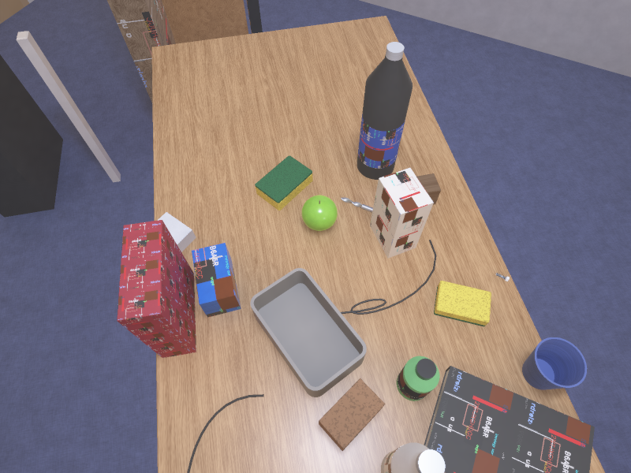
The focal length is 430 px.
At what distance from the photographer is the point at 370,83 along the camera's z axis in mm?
790

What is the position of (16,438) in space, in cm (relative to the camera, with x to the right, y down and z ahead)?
(-108.0, 73.2, 154.8)

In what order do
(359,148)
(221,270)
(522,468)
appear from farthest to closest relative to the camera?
(359,148) > (221,270) > (522,468)

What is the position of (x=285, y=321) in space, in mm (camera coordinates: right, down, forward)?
(-58, 161, 810)

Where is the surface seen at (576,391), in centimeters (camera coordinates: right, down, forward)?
(98.4, 58.3, 161.0)

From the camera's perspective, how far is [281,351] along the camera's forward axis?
0.73m

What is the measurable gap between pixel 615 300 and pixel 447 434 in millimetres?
1525

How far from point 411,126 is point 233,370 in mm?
710

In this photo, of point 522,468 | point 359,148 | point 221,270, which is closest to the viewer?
point 522,468

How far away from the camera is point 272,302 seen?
32.68 inches

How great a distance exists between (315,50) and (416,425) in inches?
39.25

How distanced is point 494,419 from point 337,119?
0.75m

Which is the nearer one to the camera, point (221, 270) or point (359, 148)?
point (221, 270)

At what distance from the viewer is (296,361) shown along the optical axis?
2.533 feet

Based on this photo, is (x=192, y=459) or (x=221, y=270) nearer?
(x=192, y=459)

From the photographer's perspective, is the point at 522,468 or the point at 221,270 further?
the point at 221,270

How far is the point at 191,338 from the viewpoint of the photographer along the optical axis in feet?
2.50

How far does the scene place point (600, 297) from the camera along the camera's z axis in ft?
5.90

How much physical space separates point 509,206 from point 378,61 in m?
1.18

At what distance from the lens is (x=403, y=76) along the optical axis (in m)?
0.77

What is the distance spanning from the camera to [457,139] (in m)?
2.26

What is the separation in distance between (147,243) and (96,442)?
125.2 cm

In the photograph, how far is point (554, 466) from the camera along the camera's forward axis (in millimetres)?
658
